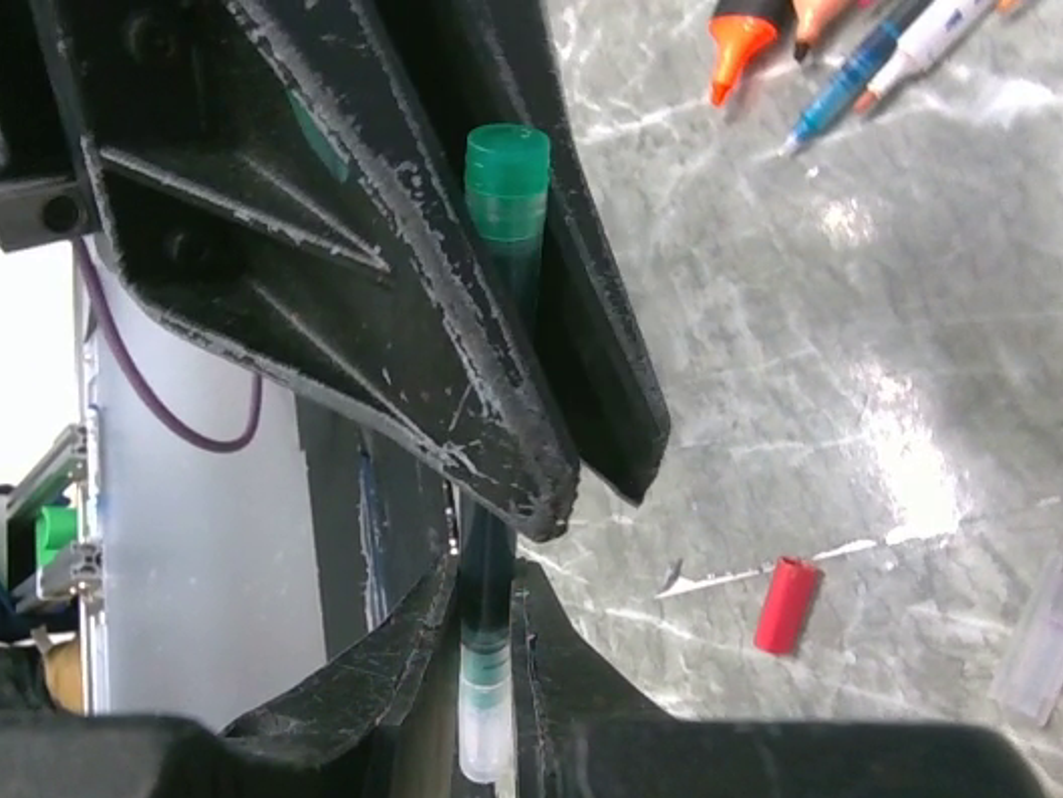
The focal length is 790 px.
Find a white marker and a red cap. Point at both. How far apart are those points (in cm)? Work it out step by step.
White marker: at (939, 29), depth ≈ 23.1 cm
Red cap: at (792, 585), depth ≈ 25.3 cm
Difference in the image plane ≈ 17.1 cm
Depth difference = 25.3 - 23.1 = 2.2 cm
Straight-line distance = √(difference in the image plane² + depth difference²) = √(17.1² + 2.2²) = 17.2 cm
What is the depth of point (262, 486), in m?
0.522
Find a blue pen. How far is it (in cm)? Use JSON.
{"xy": [876, 49], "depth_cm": 24.5}
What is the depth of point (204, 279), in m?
0.126
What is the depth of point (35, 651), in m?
0.953
